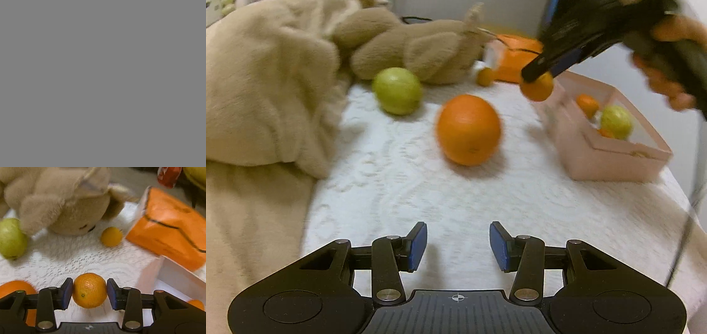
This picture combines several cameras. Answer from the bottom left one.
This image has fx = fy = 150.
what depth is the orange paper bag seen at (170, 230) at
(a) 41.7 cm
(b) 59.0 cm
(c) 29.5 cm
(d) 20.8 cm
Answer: (d) 20.8 cm
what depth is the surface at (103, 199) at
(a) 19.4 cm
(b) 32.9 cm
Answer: (a) 19.4 cm
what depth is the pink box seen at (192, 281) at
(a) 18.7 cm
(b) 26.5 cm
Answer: (a) 18.7 cm
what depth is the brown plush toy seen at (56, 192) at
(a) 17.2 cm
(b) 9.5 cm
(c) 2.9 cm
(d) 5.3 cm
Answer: (a) 17.2 cm
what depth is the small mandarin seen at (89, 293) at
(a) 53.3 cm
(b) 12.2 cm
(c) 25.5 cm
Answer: (b) 12.2 cm
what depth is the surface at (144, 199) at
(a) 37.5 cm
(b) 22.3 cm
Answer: (b) 22.3 cm
